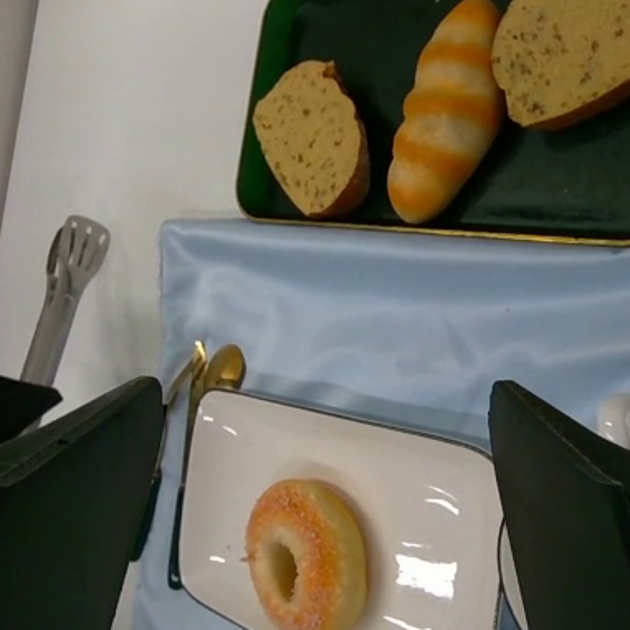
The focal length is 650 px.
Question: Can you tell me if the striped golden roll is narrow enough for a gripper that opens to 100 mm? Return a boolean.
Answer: true

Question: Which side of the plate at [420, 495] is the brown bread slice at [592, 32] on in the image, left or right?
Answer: right

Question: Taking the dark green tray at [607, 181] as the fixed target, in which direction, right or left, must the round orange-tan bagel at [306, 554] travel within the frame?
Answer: right

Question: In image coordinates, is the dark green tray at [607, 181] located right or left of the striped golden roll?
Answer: right

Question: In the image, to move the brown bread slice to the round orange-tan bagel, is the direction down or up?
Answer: down

